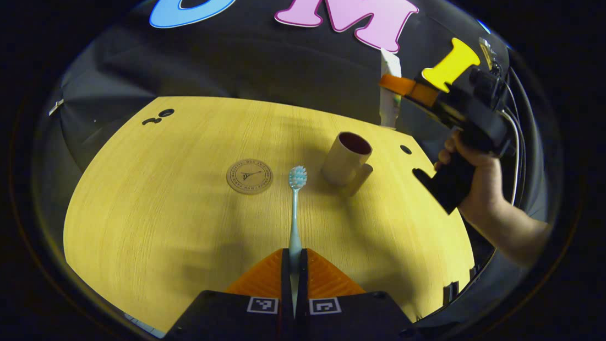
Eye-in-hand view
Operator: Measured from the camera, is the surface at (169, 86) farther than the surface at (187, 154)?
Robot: yes
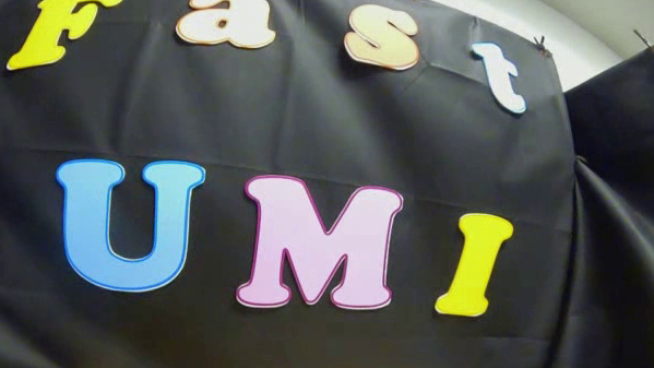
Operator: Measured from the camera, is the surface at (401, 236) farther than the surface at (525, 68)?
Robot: no
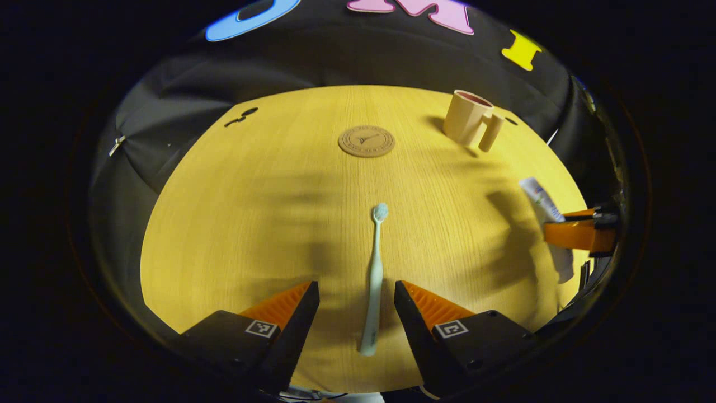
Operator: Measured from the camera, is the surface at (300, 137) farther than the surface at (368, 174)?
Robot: yes
